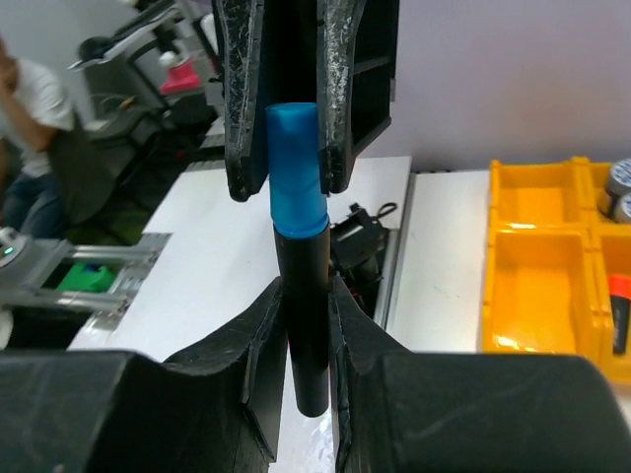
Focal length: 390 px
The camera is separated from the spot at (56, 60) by 221.7 centimeters.
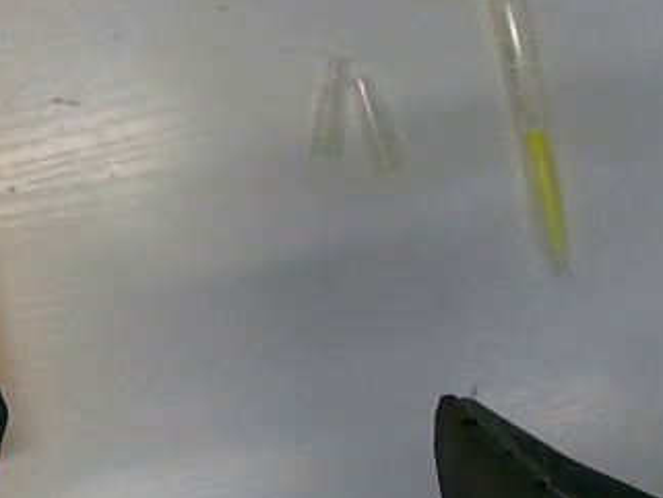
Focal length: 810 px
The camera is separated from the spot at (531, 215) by 29.7 centimeters.
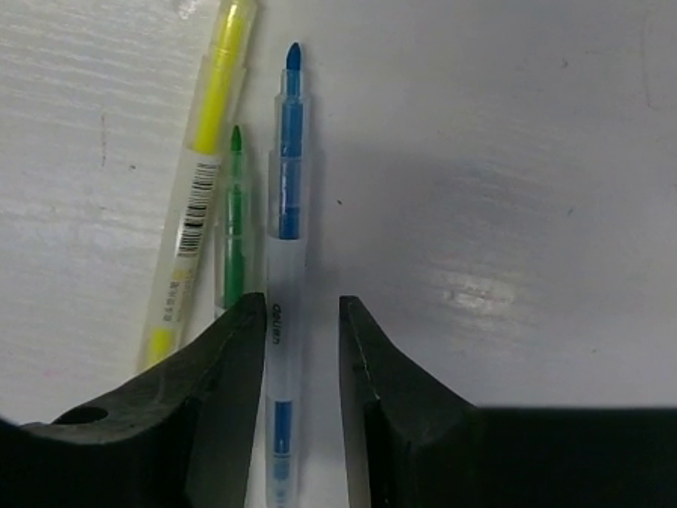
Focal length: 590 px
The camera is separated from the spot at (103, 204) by 14.6 centimeters.
